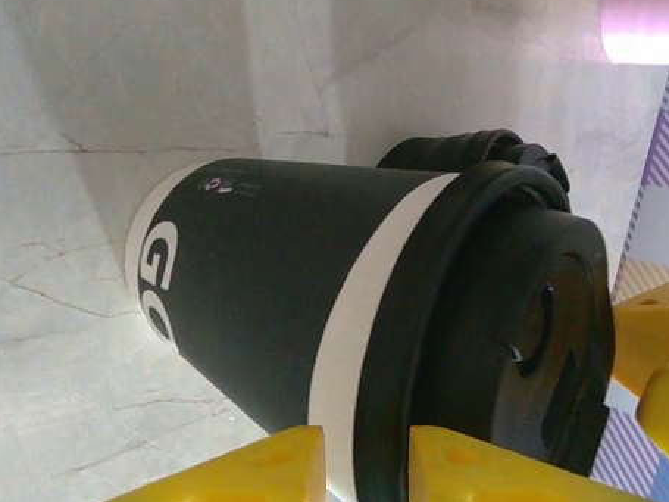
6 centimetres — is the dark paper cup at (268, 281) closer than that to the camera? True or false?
false

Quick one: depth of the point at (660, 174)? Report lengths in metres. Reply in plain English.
Along the camera's viewing axis, the point at (660, 174) is 0.648 metres out.

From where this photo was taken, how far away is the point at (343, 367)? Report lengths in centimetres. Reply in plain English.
The camera is separated from the point at (343, 367) by 10.2 centimetres.

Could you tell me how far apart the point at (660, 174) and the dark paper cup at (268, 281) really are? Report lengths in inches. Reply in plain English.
The segment joining the point at (660, 174) and the dark paper cup at (268, 281) has a length of 26.1 inches.

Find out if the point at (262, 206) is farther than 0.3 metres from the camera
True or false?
false

